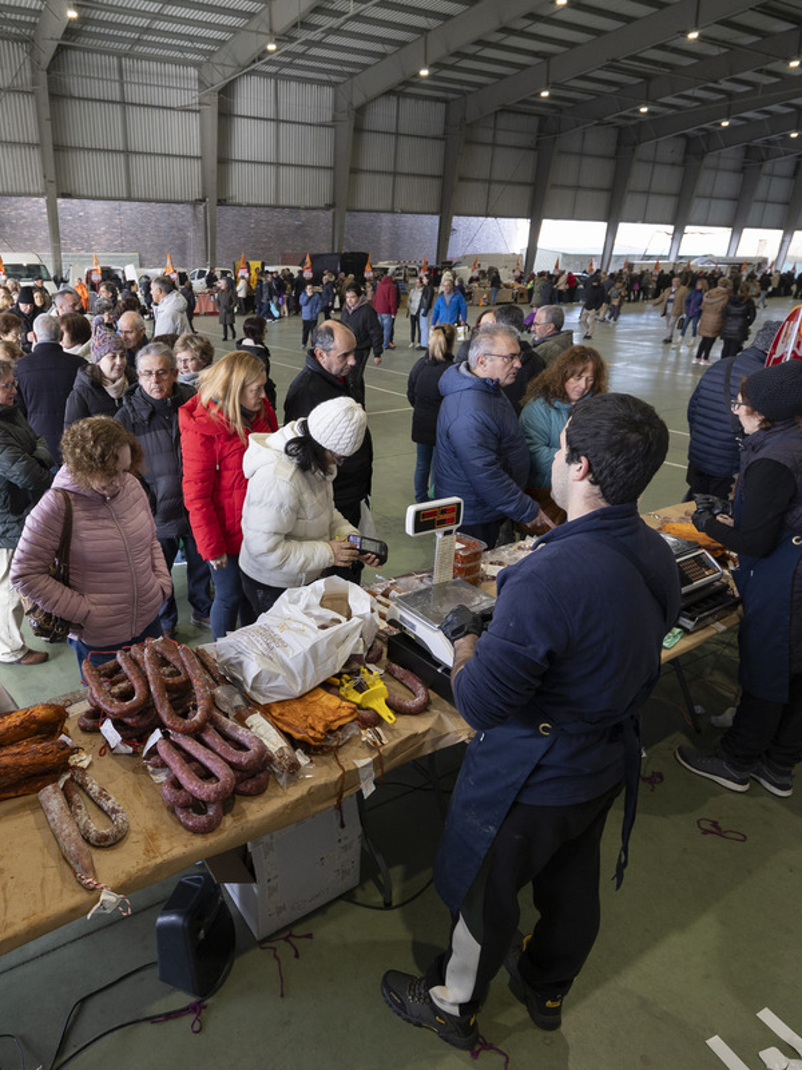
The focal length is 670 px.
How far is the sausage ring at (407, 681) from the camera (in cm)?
242.0
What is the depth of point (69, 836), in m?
1.772
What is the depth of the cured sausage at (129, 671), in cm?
209.6
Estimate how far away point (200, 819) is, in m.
1.827
